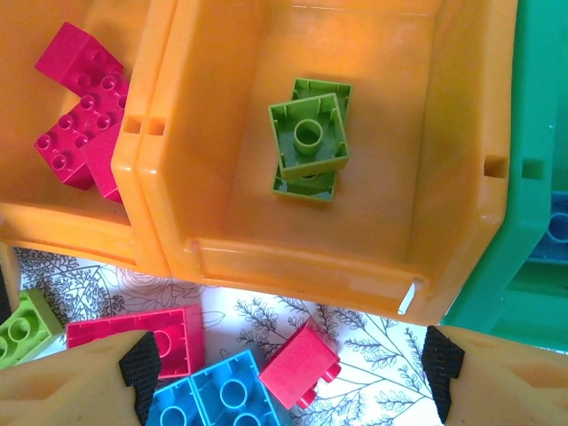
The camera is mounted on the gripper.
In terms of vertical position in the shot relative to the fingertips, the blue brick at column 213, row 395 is further down.
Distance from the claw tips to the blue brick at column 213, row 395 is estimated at 94mm.
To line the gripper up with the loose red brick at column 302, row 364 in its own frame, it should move 6mm right and 50mm down.
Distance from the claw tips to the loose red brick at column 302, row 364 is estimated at 63mm.
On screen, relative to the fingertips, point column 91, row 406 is lower.
